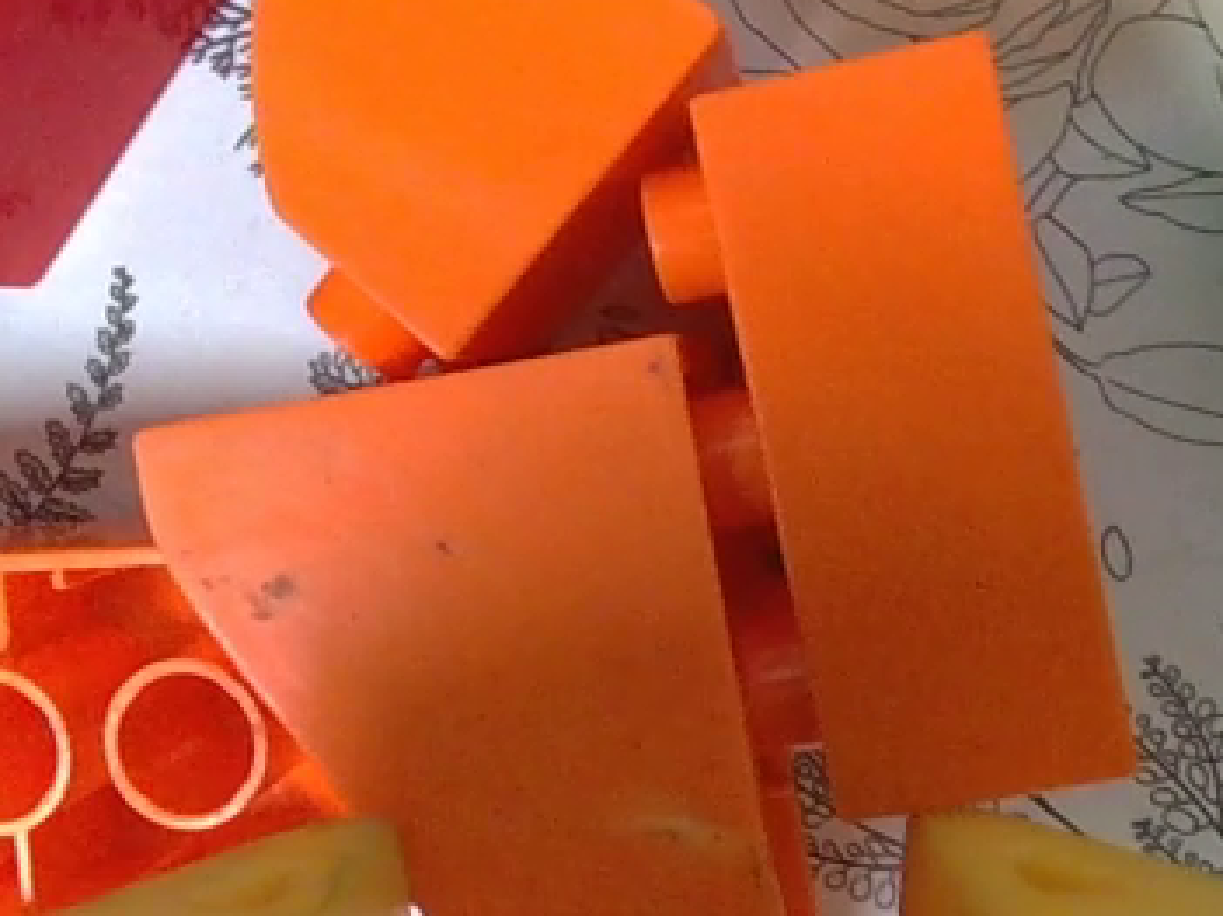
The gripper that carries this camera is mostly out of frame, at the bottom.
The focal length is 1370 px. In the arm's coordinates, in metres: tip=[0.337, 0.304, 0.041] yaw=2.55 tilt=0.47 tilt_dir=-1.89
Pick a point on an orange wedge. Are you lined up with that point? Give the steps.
Orange wedge: at (506, 708)
Where the gripper would land: (654, 875)
Gap right in the image ≈ -0.008 m
Gap up in the image ≈ 0.012 m
Image right, in the arm's axes = (cos(yaw), sin(yaw)) = (cos(2.55), sin(2.55)) = (-0.830, 0.558)
Image up, in the arm's axes = (-sin(yaw), cos(yaw)) = (-0.558, -0.830)
Move = gap right * image right + gap up * image up = -0.008 * (-0.830, 0.558) + 0.012 * (-0.558, -0.830) = (0.000, -0.014) m
New position = tip + move = (0.337, 0.304) + (0.000, -0.014) = (0.337, 0.290) m
Length of the move = sqrt(0.000^2 + (-0.014)^2) = 0.014 m
Lined up (within 0.02 m)? 0.014 < 0.02, so yes
